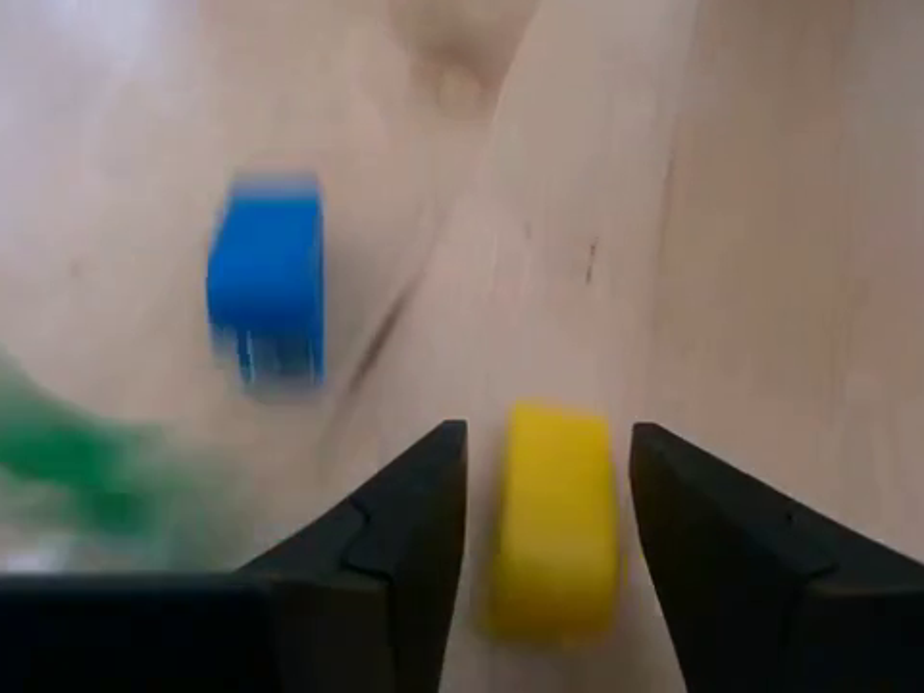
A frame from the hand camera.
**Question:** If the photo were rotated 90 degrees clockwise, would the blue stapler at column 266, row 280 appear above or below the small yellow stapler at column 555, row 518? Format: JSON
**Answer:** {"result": "above"}

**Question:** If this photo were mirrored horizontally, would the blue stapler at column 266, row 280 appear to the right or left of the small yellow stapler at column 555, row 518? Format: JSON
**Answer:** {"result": "right"}

